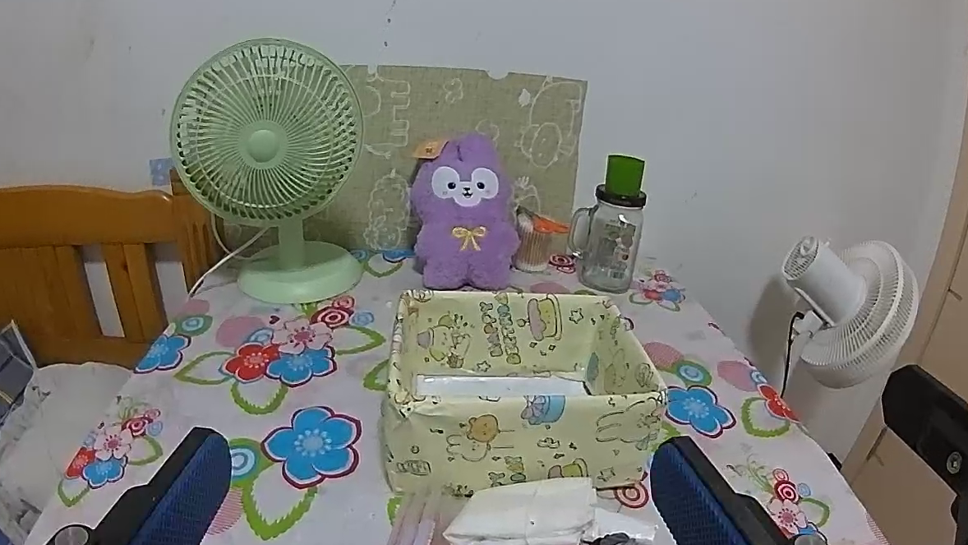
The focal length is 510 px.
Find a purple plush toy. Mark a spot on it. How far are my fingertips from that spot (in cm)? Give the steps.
Where the fingertips would meet: pixel (437, 419), depth ≈ 13.1 cm
Purple plush toy: pixel (467, 242), depth ≈ 65.3 cm
Forward = object depth − fingertip depth = 65.3 − 13.1 = 52.2 cm
Right of the fingertips ≈ 3.8 cm
Down from the fingertips ≈ -9.3 cm
Distance = √(forward² + right² + down²) = √(52.2² + 3.8² + (-9.3)²) = 53.2 cm
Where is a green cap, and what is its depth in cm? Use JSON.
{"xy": [622, 171], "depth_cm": 62.7}
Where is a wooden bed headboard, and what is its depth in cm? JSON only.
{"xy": [15, 245], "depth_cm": 70.5}
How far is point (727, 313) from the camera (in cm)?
88.8
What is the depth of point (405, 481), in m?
0.345
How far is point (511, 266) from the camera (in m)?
0.749
